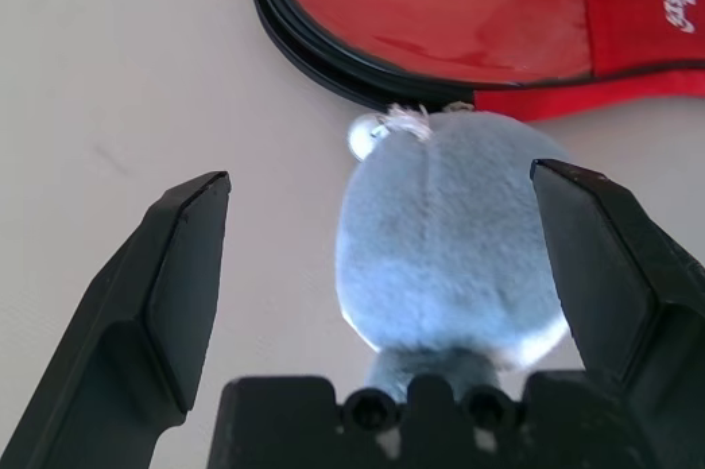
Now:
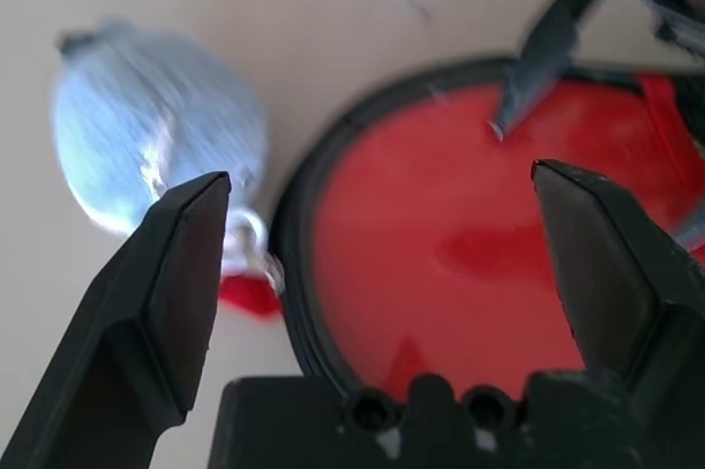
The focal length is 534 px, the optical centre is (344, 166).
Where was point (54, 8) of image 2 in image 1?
out of view
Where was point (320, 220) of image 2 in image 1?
out of view
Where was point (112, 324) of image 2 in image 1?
on the gripper
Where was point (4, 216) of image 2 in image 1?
out of view
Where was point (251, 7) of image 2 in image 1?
out of view
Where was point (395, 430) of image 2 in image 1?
on the gripper
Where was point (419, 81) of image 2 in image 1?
out of view
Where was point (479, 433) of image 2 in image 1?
on the gripper
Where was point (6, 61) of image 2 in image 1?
out of view
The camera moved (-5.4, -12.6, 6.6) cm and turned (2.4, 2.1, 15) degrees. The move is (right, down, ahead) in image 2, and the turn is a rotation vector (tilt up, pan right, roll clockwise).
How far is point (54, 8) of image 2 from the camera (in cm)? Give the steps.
Match in image 1: out of view, so can't triangulate
Estimated depth ≈ 29.8 cm
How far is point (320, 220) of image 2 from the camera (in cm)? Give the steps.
Match in image 1: out of view, so can't triangulate
Estimated depth ≈ 21.6 cm
